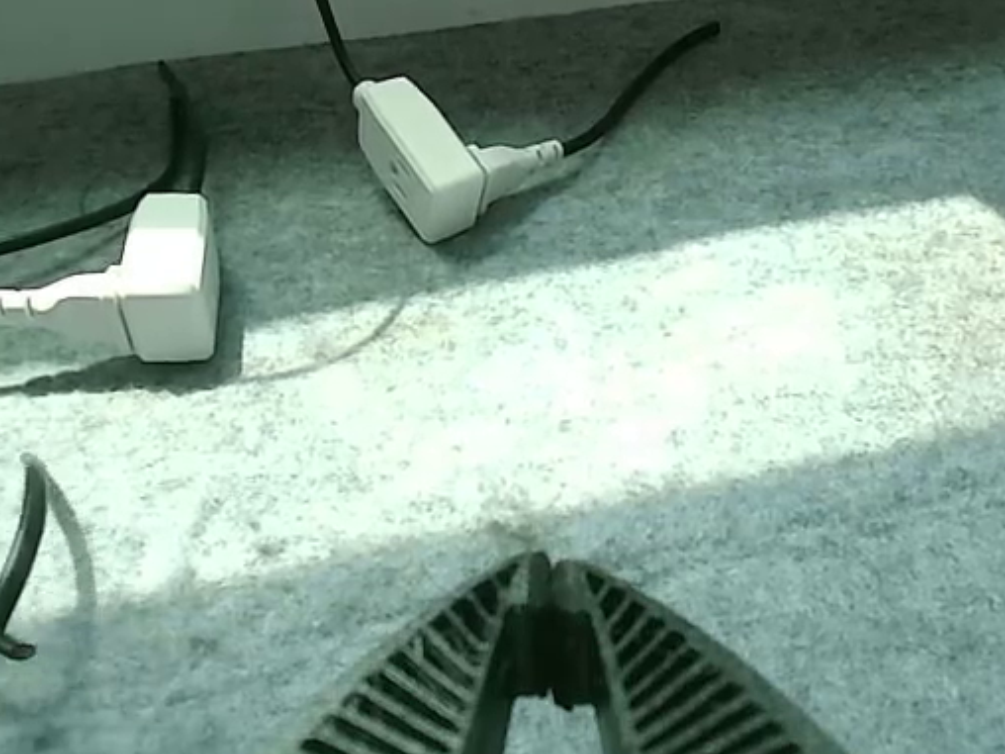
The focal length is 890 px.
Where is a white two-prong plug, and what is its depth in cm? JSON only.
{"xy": [442, 181], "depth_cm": 28.2}
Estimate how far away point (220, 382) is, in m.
0.260
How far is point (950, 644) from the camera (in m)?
0.204
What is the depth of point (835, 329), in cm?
27.3
